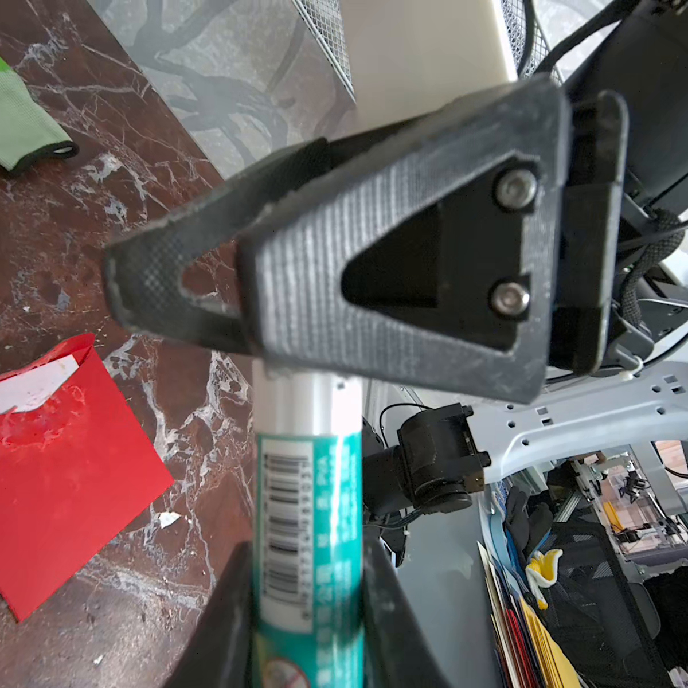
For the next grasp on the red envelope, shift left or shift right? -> Left
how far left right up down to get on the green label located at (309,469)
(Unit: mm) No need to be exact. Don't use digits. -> Zero millimetres left; forty millimetres up
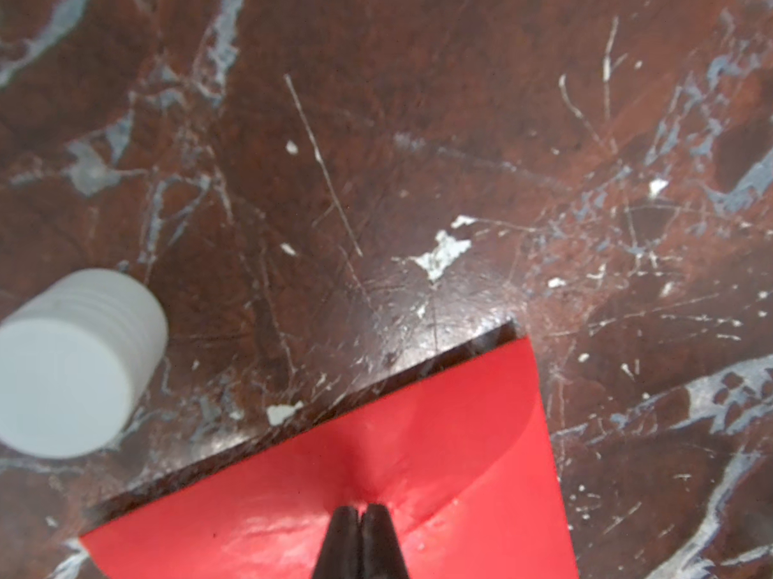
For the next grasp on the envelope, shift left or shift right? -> Right
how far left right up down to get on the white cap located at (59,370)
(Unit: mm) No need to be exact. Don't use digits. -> Forty-six millimetres left; forty-seven millimetres up
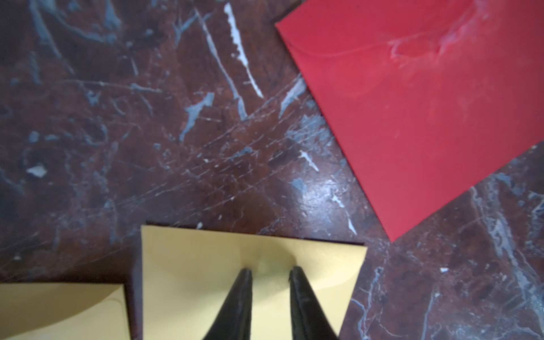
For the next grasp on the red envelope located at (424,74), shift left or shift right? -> Right
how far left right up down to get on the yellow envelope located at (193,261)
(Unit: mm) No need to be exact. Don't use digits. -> Thirty-seven millimetres left; ten millimetres up
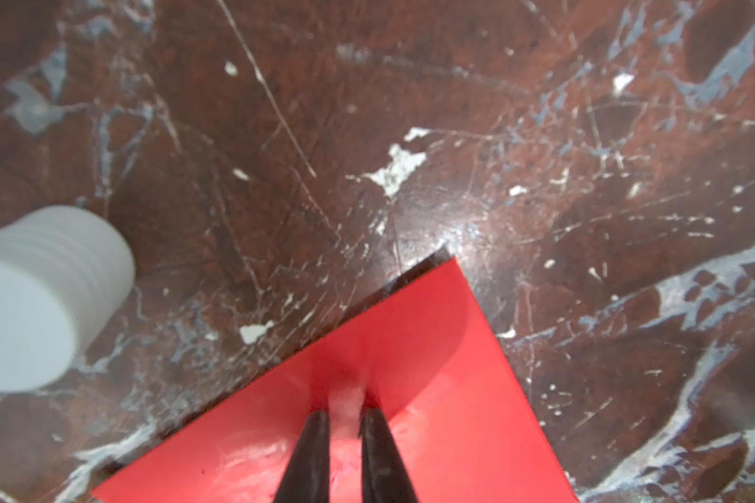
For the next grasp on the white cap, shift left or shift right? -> Left
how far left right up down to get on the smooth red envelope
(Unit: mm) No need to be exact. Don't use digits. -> Nineteen millimetres right; twenty millimetres up
